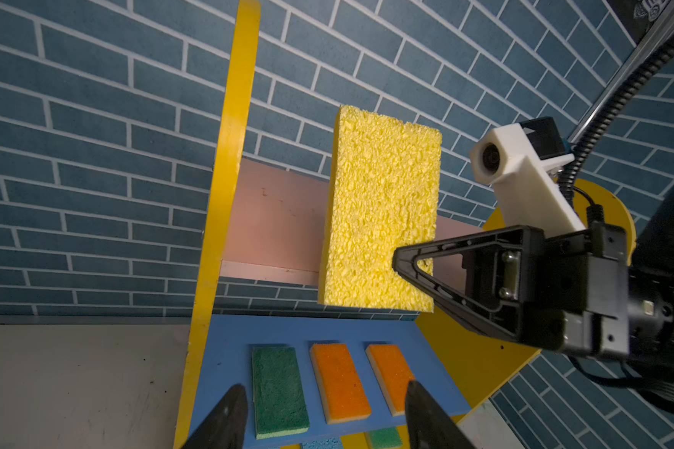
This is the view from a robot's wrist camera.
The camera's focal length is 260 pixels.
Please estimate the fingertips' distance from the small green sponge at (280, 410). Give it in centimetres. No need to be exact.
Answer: 31
